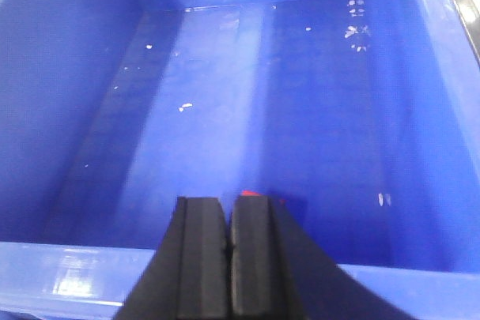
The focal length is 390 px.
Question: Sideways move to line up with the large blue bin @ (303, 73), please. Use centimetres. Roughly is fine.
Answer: Looks like 9 centimetres right.

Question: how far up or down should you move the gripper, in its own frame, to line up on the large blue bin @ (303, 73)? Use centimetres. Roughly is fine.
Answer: It's 5 centimetres down in the gripper's frame.

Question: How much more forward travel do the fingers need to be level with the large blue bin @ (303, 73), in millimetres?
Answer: The large blue bin @ (303, 73): 345 millimetres.

